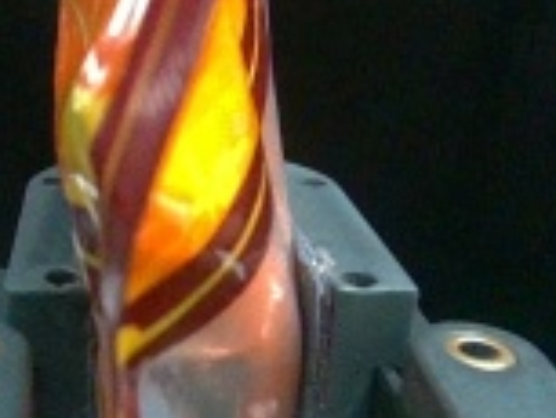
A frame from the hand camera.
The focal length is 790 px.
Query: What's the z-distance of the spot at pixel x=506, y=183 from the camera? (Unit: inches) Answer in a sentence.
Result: The distance between the lens and the spot at pixel x=506, y=183 is 44.8 inches.
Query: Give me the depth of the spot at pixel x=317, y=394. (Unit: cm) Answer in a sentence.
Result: The spot at pixel x=317, y=394 lies at roughly 8.2 centimeters from the camera.
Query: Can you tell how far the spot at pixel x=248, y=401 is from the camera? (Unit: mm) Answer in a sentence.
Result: The spot at pixel x=248, y=401 lies at roughly 79 millimeters from the camera.
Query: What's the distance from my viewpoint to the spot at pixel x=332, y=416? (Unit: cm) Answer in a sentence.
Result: The z-distance from the camera to the spot at pixel x=332, y=416 is 8.3 centimeters.
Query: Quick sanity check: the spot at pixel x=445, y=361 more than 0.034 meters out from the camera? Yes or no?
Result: Yes.
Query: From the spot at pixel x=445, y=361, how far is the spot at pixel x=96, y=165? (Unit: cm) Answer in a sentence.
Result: The distance of the spot at pixel x=445, y=361 from the spot at pixel x=96, y=165 is about 3.6 centimeters.
